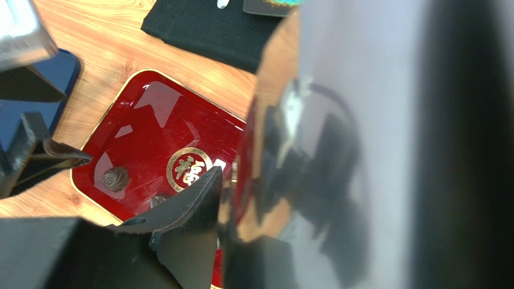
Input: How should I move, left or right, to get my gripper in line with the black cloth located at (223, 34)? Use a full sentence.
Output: For alignment with the black cloth, the direction of travel is left.
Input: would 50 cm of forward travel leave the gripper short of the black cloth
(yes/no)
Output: no
